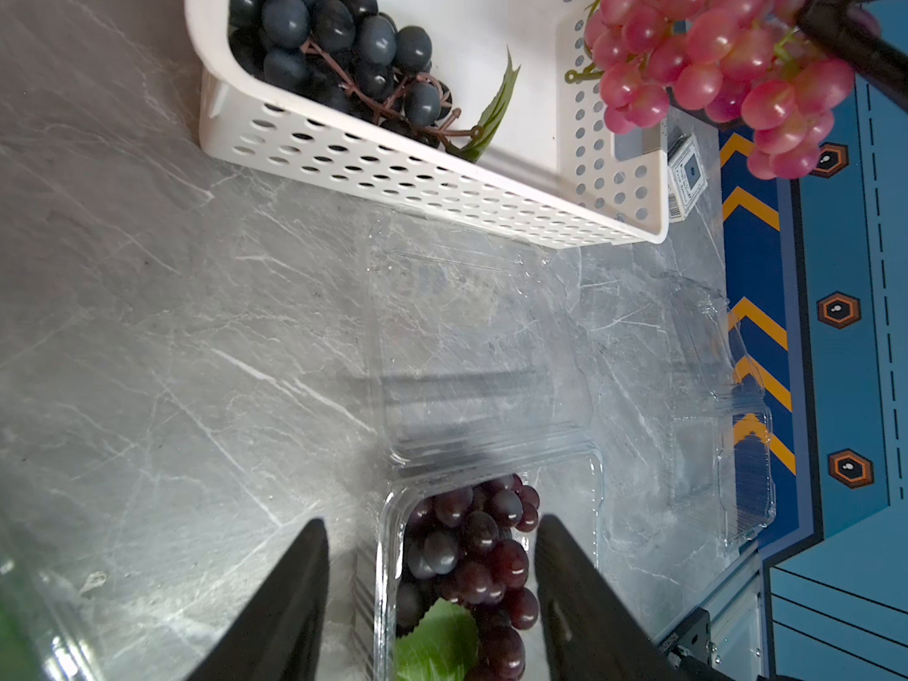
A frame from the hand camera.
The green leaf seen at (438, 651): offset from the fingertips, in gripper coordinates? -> 0.1 cm right, then 13.2 cm down, then 4.1 cm forward
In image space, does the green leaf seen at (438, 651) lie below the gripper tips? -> yes
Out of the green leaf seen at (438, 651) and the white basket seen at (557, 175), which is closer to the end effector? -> the green leaf
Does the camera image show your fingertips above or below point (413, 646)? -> above
